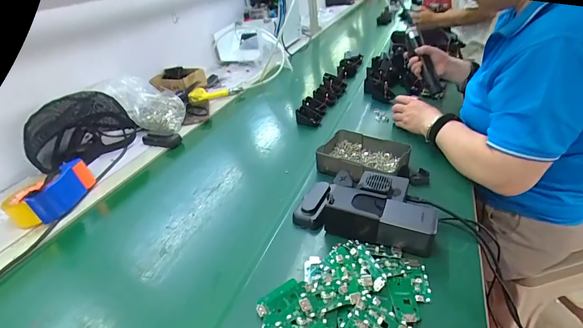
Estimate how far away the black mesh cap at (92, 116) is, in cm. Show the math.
Endpoints: (25, 155), (123, 107)
Physical span ≈ 27.8 cm
Span in the image = sqrt((123 - 25)^2 + (155 - 107)^2) = 109 px
Focal length ≈ 330 px
Depth = focal length * physical span / span in the image = 330 * 27.8 / 109 = 84.2 cm
